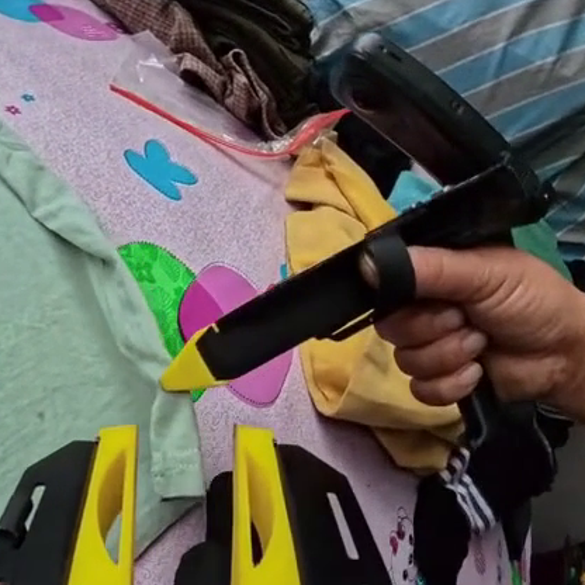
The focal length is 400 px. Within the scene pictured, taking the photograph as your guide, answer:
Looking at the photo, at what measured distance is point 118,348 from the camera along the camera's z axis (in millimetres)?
256

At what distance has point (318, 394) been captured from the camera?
37.2 centimetres

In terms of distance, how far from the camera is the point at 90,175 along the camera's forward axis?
323mm

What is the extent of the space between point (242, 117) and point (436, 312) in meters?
0.554

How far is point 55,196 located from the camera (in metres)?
0.274

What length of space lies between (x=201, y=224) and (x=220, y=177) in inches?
4.36

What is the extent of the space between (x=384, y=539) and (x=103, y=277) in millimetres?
353

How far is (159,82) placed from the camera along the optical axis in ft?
1.753

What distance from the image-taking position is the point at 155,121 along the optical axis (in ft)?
1.507

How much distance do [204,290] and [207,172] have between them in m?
0.193

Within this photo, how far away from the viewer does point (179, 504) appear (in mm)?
204

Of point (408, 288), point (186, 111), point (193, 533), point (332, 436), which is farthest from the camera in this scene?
point (186, 111)

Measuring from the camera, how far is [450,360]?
17.4cm

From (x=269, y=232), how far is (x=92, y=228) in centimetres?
25.3

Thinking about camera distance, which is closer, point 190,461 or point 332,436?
point 190,461

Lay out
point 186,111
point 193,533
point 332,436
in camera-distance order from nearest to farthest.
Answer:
point 193,533, point 332,436, point 186,111

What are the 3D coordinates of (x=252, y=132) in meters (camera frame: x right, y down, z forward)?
(-0.050, -0.259, 0.644)

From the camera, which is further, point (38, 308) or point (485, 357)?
point (38, 308)

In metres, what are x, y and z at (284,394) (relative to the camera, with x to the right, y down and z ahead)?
(-0.005, 0.087, 0.345)

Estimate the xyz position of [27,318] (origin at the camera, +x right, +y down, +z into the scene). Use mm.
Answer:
(-167, 7, 220)

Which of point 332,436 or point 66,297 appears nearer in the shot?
point 66,297

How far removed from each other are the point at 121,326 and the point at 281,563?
0.223m

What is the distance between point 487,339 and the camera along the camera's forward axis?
0.587 ft
